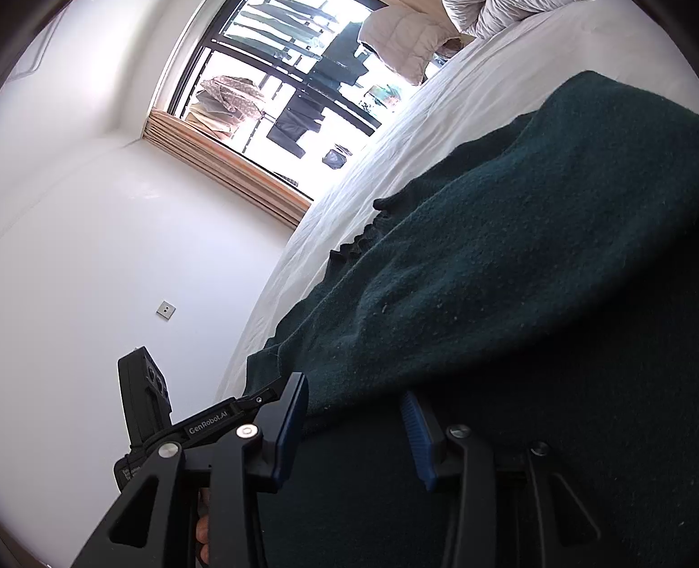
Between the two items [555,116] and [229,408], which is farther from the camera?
[229,408]

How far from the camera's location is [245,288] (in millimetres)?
1804

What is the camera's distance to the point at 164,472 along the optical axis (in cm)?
5.0

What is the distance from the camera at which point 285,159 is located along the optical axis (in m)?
3.442

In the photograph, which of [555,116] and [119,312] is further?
[119,312]

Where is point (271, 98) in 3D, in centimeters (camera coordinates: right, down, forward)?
(-92.7, -225.0, 272.0)

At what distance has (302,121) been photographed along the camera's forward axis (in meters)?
3.204

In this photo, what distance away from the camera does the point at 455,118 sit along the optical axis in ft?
1.050

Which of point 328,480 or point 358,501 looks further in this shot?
point 328,480

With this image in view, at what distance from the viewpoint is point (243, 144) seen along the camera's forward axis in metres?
3.107

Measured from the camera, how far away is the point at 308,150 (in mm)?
3455

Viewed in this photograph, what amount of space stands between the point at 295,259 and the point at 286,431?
2.169 ft

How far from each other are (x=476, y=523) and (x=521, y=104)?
0.996 feet

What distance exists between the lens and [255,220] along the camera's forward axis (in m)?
2.257

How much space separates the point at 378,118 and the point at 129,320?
238.4cm

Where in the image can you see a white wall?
(103, 265)

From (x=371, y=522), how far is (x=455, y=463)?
6.8 cm

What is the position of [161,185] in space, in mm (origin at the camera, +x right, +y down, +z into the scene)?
(-1522, -843, 1795)
